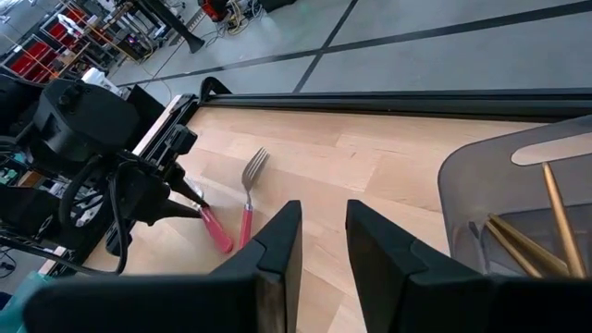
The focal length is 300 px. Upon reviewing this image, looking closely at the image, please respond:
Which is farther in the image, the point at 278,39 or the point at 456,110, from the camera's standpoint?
the point at 278,39

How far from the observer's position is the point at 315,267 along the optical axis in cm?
28.8

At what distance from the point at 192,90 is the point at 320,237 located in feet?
11.532

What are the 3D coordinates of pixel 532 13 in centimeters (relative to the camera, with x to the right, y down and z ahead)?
(107.0, -67.8, 133.5)

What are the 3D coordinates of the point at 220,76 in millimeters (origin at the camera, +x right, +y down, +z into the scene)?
(-797, -950, 3232)

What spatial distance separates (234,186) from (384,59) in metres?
1.585

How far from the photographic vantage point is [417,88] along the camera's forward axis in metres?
1.471

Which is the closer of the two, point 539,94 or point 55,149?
point 539,94

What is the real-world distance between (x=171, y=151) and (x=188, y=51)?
4710mm

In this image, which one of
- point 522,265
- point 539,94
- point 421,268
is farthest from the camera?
point 539,94

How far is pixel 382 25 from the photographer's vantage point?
77.38 inches

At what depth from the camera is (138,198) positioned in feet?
1.035

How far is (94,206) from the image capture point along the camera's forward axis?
629mm

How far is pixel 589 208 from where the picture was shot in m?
0.189

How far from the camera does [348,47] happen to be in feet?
6.744

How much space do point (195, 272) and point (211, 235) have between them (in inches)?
1.96

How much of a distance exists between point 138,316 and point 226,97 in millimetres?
596

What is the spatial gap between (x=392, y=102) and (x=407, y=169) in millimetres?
87

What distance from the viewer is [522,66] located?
1.215 m

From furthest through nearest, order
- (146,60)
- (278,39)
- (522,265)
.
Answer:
(146,60) > (278,39) > (522,265)

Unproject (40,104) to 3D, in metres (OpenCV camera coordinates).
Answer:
(-0.228, -0.053, 0.267)

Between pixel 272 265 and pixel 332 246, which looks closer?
pixel 272 265

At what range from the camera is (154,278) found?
1.37 inches
